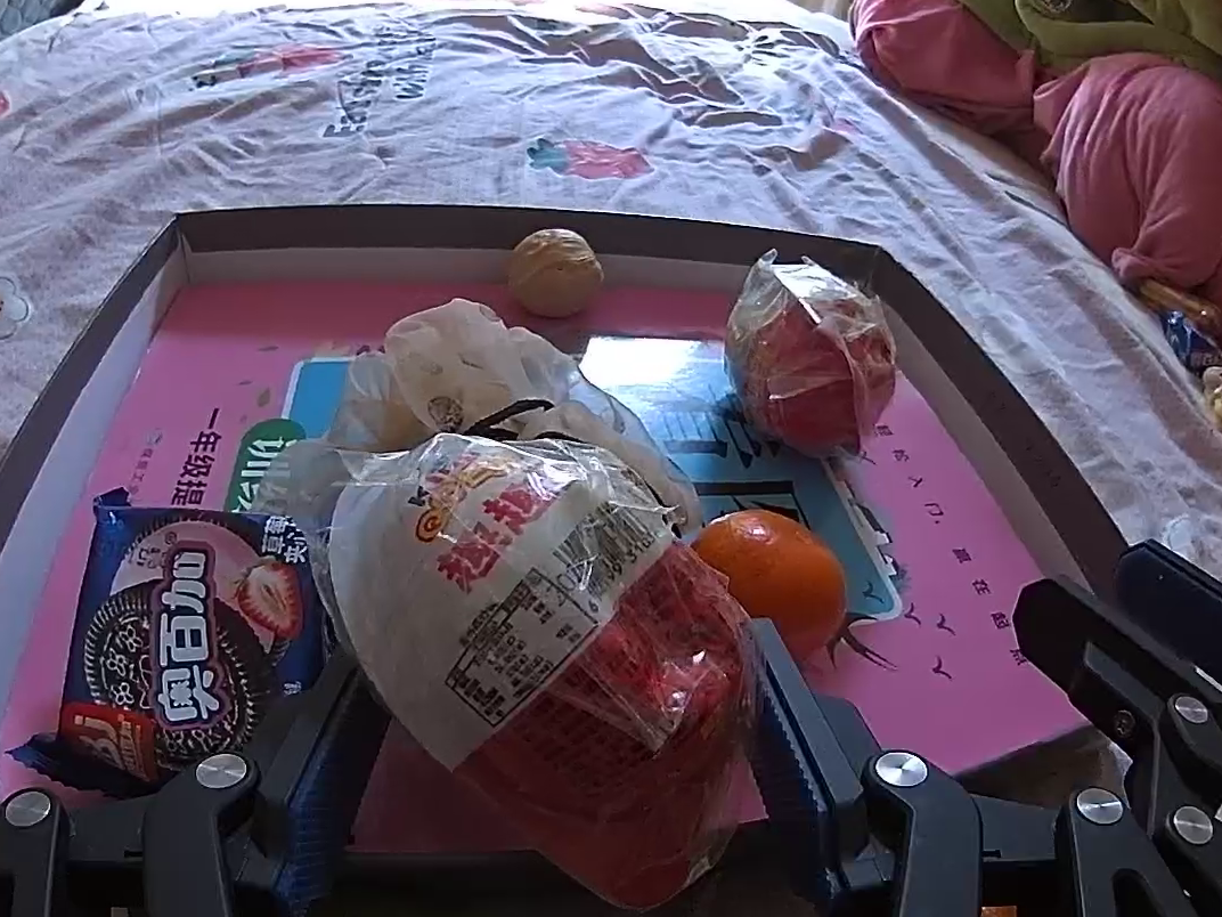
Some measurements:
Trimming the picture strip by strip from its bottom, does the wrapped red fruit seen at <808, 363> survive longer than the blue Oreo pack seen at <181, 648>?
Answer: yes
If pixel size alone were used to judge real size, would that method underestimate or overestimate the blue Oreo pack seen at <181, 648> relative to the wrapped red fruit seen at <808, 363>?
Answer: overestimate
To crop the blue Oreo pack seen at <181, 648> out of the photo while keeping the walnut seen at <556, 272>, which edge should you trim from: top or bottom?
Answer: bottom
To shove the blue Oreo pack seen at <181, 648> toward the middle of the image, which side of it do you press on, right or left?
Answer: left
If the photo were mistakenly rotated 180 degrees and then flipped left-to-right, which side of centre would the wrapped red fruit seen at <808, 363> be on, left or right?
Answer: right
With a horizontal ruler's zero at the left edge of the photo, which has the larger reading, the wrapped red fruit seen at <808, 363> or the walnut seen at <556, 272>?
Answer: the wrapped red fruit
